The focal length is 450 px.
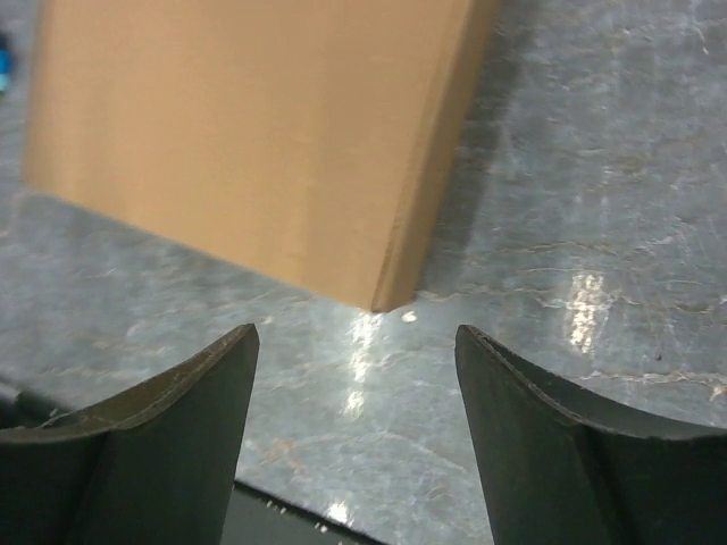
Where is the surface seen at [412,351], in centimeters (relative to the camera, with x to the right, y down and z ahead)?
(3.1, 4.7, 26.9)

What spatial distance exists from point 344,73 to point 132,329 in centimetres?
26.4

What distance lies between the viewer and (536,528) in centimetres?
8.3

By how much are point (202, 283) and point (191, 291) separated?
0.012 metres

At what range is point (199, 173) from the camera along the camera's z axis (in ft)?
0.783

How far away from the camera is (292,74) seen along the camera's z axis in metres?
0.214

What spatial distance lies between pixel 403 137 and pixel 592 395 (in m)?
0.142

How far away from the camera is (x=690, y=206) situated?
8.39 inches

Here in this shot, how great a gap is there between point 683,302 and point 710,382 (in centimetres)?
4.1

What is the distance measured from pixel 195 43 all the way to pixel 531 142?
185 mm

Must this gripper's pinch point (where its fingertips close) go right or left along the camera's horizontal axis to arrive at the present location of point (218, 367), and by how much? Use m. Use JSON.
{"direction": "left", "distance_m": 0.033}

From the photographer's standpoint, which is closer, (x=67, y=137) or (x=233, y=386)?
(x=233, y=386)

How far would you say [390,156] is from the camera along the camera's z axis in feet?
0.660

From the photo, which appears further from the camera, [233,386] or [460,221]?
[460,221]

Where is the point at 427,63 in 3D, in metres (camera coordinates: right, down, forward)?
(0.029, -0.092, 0.192)

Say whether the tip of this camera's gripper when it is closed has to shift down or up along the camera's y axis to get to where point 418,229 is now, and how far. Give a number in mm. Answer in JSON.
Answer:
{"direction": "up", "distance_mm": 43}

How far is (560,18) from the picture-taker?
0.742ft

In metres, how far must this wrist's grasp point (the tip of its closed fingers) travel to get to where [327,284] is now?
0.071

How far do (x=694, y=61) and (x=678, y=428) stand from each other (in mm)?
217

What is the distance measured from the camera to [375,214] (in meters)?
0.206

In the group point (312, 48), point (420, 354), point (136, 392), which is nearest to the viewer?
point (136, 392)

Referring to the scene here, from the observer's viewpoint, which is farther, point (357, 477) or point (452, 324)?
point (357, 477)

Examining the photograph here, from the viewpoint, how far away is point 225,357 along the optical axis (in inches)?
4.53

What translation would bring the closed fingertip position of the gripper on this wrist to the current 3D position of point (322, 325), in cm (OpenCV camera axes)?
(-2.4, 1.3, 14.0)

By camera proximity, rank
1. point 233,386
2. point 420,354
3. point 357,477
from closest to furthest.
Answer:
point 233,386, point 420,354, point 357,477

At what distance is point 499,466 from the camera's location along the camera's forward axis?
10.4 cm

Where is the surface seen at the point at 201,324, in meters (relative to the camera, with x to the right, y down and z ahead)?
(-0.117, 0.037, 0.324)
